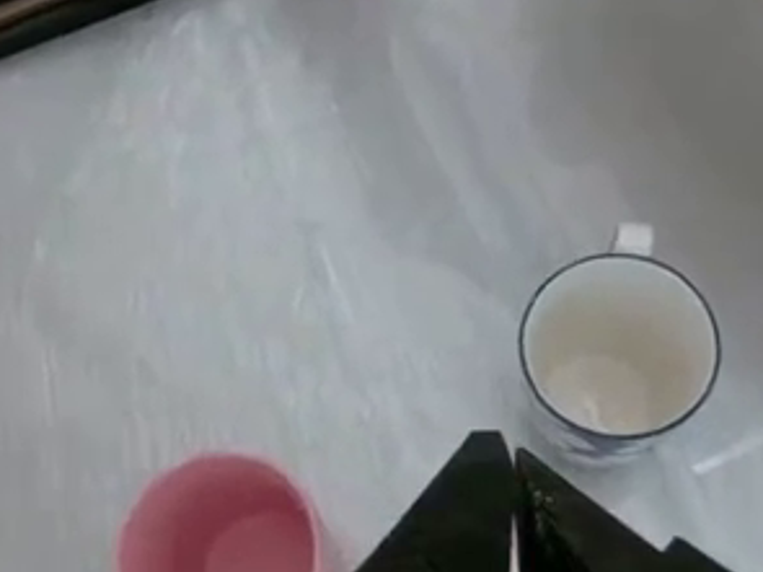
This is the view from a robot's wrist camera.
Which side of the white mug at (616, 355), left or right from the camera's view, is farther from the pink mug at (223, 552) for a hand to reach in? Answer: right
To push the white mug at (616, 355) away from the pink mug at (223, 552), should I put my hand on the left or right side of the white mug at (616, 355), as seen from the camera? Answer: left
